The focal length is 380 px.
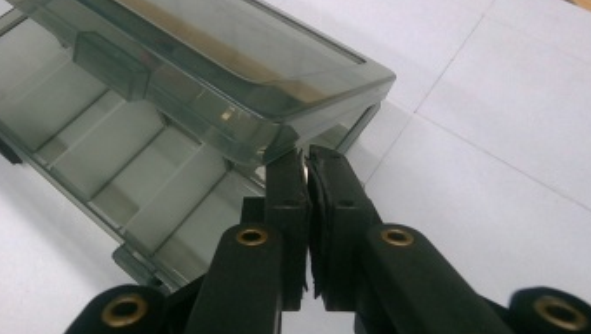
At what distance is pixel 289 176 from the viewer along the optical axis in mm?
90

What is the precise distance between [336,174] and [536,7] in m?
0.272

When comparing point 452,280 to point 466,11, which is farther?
point 466,11

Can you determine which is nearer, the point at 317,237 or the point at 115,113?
the point at 317,237

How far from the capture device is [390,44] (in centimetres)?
25.8

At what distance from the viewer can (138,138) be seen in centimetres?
20.2

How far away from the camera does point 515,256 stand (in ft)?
0.653

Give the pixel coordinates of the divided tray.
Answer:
[68, 146]

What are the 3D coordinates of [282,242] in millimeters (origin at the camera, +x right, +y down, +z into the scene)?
(-3, 14, 71)

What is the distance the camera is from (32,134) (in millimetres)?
198

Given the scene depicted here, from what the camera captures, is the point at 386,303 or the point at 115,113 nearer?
the point at 386,303

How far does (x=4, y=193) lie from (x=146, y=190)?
0.078m

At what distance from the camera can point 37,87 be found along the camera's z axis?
18.5cm

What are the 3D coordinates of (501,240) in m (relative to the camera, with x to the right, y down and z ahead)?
(0.107, 0.038, 0.202)

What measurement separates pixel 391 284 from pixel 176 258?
0.146m

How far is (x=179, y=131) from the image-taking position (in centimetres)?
21.7

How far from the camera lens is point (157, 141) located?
213 millimetres

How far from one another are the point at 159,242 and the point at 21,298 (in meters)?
0.070
